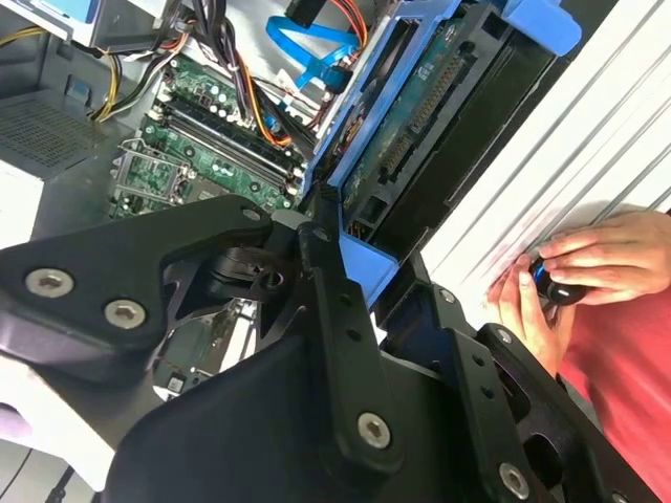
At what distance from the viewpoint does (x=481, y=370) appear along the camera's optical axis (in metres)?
0.089

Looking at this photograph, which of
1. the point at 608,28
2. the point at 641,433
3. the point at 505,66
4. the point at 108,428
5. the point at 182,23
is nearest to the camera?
the point at 108,428

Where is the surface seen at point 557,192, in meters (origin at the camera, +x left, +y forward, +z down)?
(-0.248, 0.458, -0.064)

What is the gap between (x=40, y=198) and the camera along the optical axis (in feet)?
0.999

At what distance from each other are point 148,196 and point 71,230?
0.266 ft

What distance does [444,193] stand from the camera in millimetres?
125

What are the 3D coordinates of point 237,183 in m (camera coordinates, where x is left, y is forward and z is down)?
(0.102, 0.445, -0.070)

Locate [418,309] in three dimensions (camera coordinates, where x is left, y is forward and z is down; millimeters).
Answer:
(-25, 122, 18)

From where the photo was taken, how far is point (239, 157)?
42.5cm

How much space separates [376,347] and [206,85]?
1.264ft

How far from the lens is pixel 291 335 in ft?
0.279

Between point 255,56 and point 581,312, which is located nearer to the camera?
point 255,56

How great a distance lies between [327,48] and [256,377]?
1.262ft

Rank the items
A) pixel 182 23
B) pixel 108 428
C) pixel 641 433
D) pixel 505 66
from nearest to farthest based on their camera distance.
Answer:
pixel 108 428 → pixel 505 66 → pixel 182 23 → pixel 641 433

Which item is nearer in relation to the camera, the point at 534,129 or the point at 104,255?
the point at 104,255

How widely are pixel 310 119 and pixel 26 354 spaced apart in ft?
1.090

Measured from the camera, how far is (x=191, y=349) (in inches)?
17.30

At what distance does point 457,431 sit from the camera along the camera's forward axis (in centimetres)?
7.6

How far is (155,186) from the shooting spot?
0.446 metres

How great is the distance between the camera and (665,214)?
458 mm

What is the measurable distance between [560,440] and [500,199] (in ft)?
1.338

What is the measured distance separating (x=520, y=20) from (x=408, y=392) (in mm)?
84

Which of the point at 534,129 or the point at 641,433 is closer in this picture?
the point at 534,129
